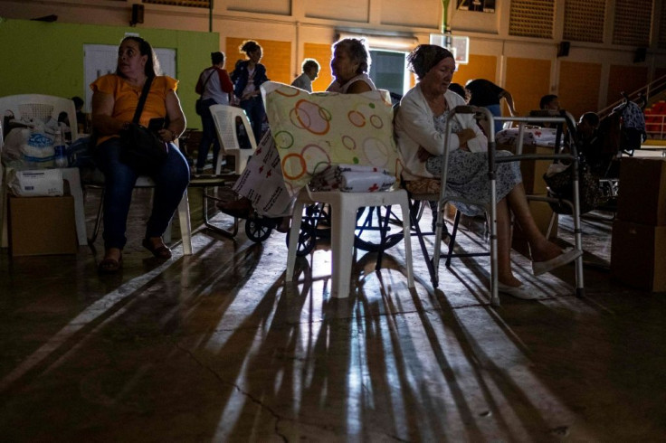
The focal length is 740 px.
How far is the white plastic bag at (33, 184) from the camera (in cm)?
416.0
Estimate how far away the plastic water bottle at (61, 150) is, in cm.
435.9
